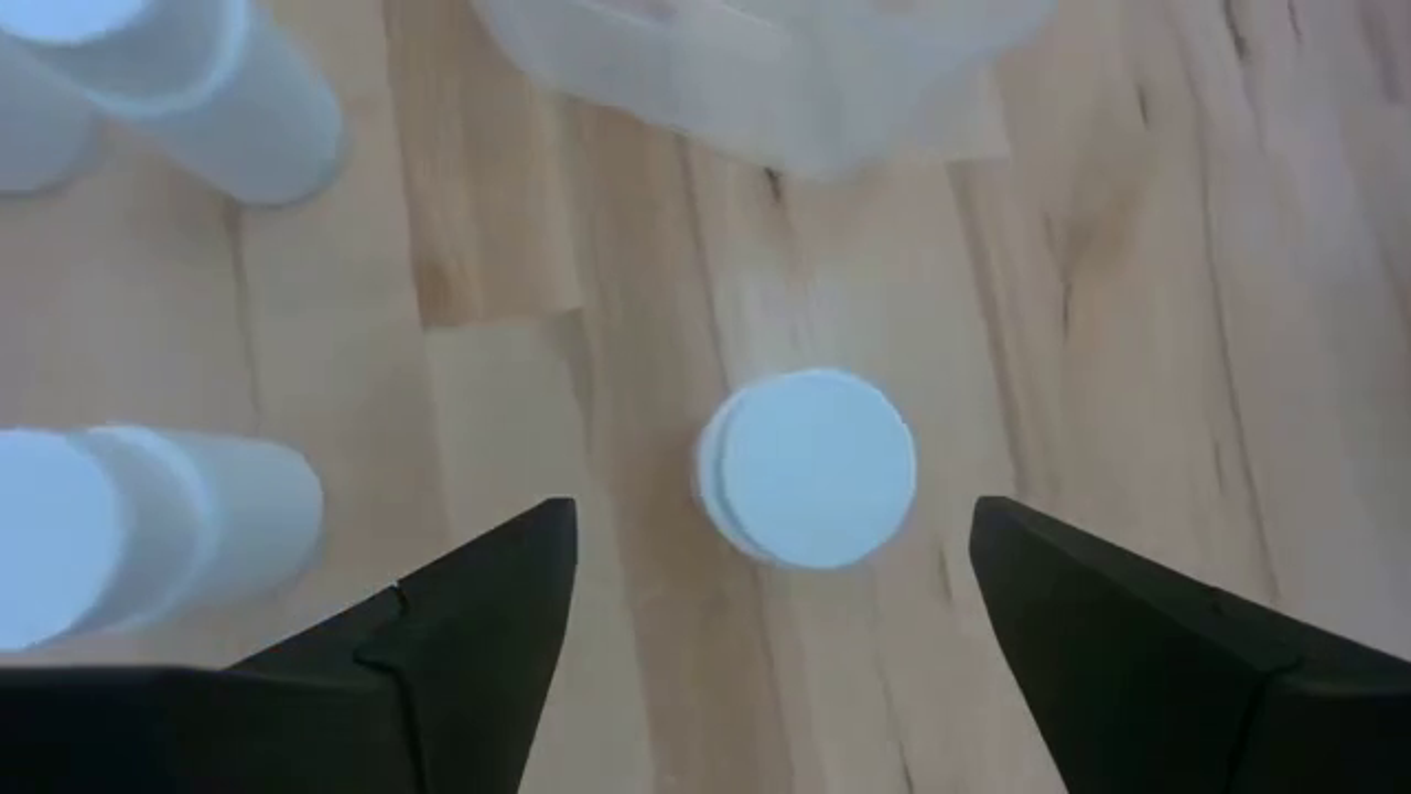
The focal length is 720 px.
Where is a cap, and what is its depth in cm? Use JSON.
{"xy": [805, 464], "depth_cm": 12.7}
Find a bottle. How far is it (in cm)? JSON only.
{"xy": [188, 67], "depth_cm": 13.7}
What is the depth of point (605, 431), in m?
0.19
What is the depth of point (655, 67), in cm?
20.4
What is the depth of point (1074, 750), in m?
0.08
